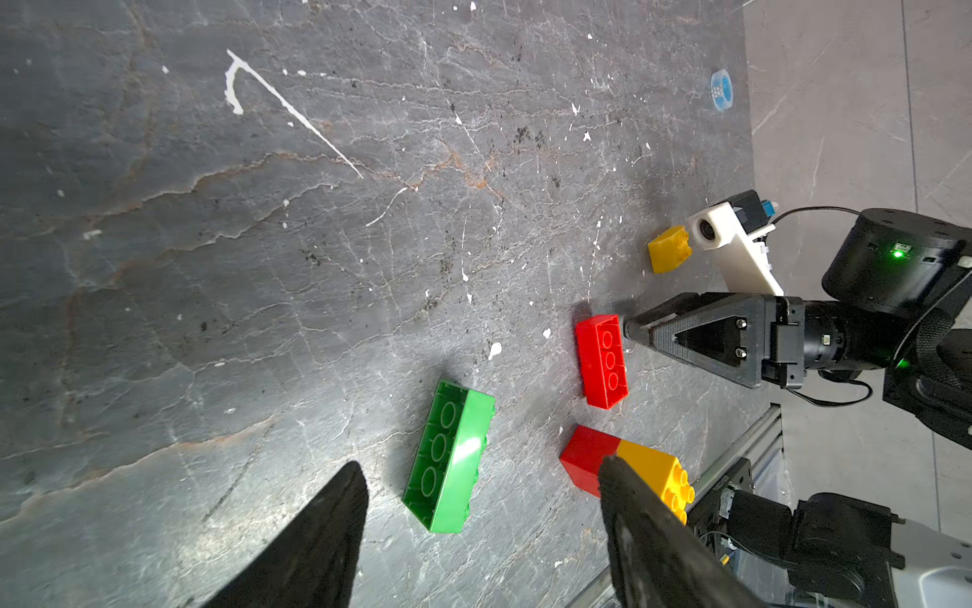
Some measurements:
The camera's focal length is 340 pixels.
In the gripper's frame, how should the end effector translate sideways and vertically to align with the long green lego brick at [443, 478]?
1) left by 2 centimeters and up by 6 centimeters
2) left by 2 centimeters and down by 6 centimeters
2
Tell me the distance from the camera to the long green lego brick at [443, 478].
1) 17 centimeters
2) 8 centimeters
1
